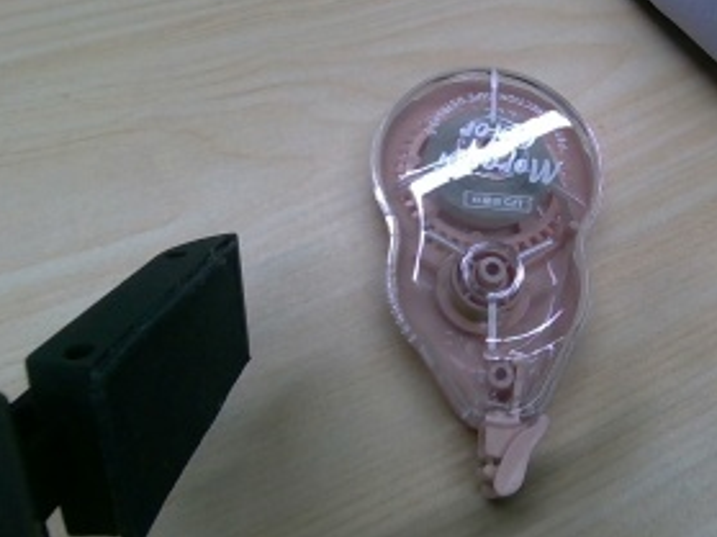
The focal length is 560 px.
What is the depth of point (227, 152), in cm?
13.5
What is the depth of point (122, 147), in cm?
13.3
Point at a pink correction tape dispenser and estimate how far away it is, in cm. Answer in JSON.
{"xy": [484, 147], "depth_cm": 12.7}
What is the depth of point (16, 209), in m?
0.123
